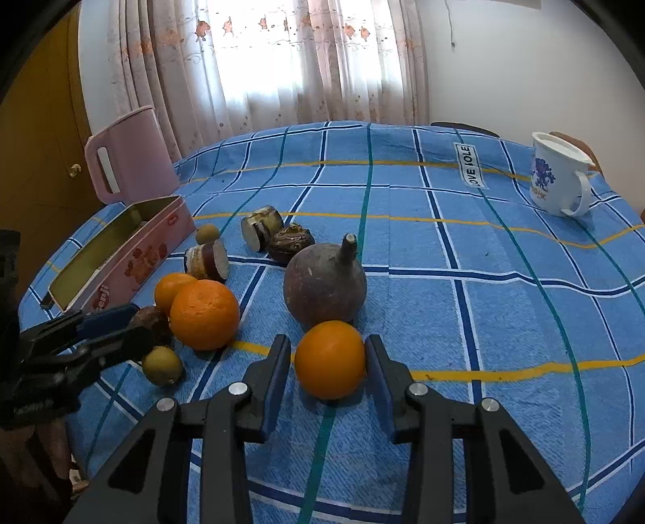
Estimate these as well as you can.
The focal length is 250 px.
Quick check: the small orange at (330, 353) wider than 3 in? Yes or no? no
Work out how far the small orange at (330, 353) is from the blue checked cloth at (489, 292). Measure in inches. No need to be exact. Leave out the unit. 5
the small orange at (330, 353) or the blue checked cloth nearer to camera small orange
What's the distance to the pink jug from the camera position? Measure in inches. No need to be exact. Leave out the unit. 13
